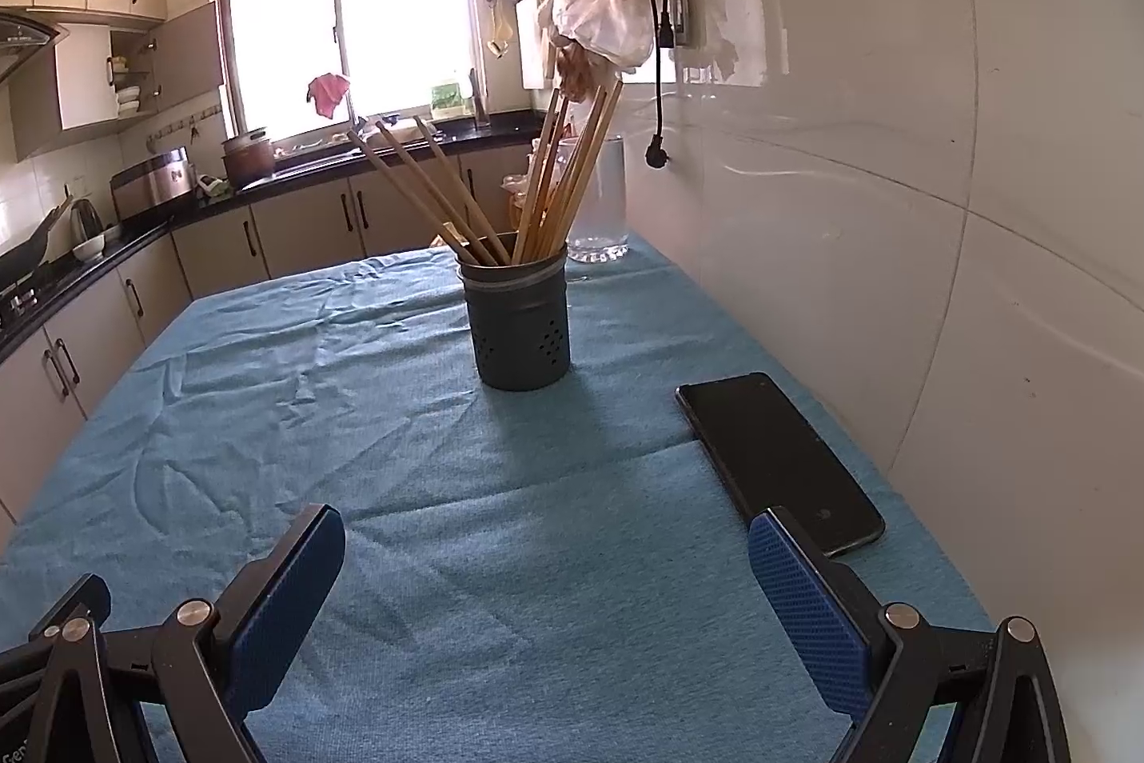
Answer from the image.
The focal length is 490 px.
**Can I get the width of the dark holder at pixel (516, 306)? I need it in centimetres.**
7.1 cm

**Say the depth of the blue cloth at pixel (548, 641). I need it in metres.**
0.197 m

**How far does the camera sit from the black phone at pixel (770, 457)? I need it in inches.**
10.6 in

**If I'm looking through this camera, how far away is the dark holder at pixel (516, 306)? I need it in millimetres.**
332 mm

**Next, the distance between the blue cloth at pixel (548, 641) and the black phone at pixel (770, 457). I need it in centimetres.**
16.7 cm

